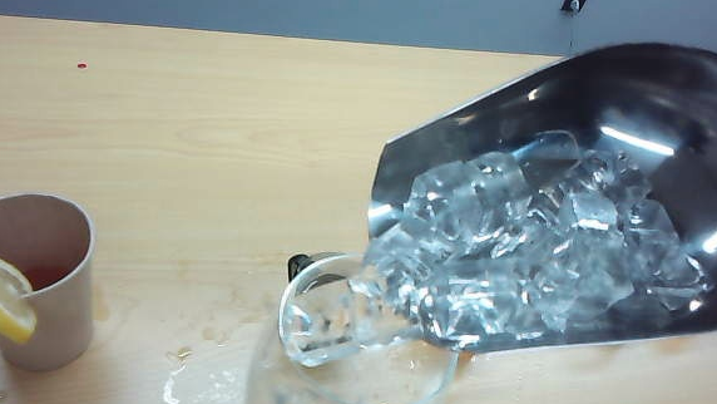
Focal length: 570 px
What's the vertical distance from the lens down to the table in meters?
The camera is at 0.362 m.
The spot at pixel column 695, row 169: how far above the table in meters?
It's 0.253 m up.
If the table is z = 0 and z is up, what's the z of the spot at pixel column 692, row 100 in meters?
It's 0.269 m up.
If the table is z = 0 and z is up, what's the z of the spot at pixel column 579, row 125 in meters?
Its height is 0.254 m.
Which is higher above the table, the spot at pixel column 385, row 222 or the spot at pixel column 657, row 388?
The spot at pixel column 385, row 222 is higher.
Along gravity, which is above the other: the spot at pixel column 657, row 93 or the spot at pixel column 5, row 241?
It's the spot at pixel column 657, row 93.
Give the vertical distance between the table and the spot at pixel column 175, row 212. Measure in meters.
It's 0.000 m up.
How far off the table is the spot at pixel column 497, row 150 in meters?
Its height is 0.244 m.
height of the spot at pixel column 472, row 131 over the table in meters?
It's 0.247 m up.
